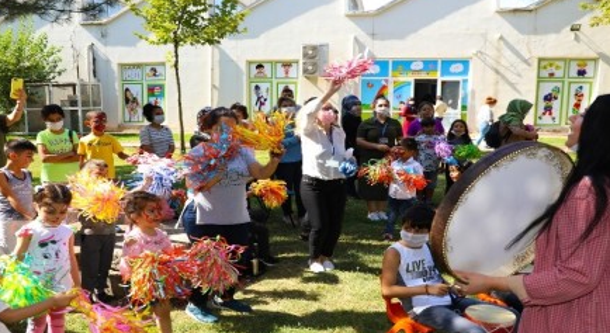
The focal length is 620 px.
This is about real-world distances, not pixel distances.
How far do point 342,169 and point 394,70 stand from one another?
17.2m

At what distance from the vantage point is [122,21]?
25.1m

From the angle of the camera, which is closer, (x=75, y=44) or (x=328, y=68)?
(x=328, y=68)

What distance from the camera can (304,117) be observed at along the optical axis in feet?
20.4

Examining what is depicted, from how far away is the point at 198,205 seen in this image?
515 cm

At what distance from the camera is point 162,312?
14.5ft

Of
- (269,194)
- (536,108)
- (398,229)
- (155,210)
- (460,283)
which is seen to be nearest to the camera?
(460,283)

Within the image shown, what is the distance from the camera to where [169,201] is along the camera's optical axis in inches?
243

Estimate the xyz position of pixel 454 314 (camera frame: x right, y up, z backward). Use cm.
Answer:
(99, -98, -418)

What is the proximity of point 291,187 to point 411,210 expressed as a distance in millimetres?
4514

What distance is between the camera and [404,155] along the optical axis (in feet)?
26.9

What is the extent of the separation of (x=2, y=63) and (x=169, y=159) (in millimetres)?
22131

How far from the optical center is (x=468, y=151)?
8.68 meters

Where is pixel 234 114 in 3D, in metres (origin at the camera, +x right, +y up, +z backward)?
(-0.62, 0.46, -5.41)

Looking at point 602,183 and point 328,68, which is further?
point 328,68

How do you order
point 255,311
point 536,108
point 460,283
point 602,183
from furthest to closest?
point 536,108
point 255,311
point 460,283
point 602,183

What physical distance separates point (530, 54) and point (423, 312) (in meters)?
19.4

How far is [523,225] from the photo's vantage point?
3.63m

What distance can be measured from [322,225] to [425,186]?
97.3 inches

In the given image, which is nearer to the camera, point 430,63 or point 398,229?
point 398,229

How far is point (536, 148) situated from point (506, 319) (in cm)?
123

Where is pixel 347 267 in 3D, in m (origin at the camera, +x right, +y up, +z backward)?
(0.46, -1.10, -6.77)

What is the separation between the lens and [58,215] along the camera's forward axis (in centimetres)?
415
